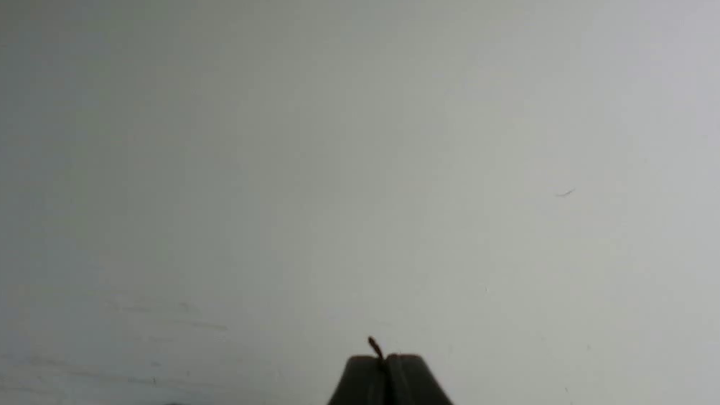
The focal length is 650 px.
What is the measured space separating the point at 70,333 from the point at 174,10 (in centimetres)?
57.9

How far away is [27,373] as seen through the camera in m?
1.176

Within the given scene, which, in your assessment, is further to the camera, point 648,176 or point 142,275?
point 142,275

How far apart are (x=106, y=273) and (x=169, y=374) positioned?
0.641ft

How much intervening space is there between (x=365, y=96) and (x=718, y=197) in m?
0.428

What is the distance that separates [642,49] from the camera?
72.1cm

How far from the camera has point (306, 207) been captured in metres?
0.909

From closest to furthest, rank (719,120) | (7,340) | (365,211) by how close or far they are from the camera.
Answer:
(719,120) < (365,211) < (7,340)

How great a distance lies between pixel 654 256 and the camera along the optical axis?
740 mm

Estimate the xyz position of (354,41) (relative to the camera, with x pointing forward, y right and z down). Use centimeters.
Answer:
(84.9, -0.6, -20.7)

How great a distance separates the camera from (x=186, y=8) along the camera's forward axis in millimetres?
940

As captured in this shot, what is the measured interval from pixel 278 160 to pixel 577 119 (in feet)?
1.308

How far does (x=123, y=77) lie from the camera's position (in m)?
0.998

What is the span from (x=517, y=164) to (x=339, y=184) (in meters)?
0.239

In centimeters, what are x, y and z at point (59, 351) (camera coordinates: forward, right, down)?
(113.9, -52.6, 26.1)

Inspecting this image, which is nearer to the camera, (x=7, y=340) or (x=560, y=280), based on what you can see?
(x=560, y=280)

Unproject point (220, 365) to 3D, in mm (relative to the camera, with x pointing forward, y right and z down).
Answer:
(1011, -219, 256)

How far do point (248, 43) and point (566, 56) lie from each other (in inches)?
16.61

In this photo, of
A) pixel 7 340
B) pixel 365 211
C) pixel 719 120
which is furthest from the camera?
pixel 7 340

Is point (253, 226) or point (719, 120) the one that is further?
point (253, 226)

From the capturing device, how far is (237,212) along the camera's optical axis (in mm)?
955

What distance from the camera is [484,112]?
2.609 ft

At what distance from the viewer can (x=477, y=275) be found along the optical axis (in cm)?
82.4
